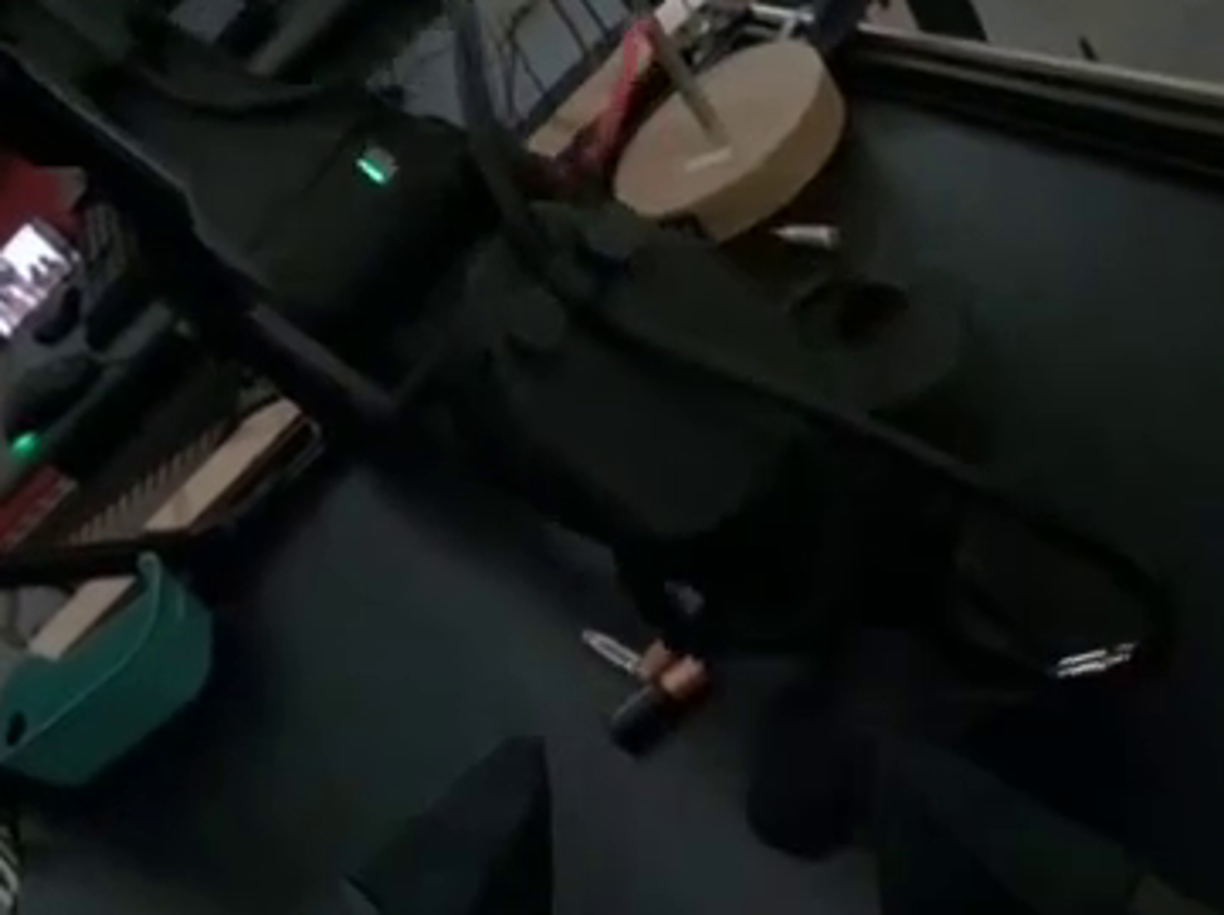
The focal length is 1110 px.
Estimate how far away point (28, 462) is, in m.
1.008
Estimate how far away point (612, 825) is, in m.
0.444
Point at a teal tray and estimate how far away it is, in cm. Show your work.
Location: (83, 703)
Edges: (7, 767), (199, 601)
Size in pixels = √((199 − 7)² + (767 − 601)²) = 254 px
Real size ≈ 15.2 cm
Depth = focal length × real size / size in pixels = 1110 × 15.2 / 254 = 66.4 cm
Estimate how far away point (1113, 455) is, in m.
0.400
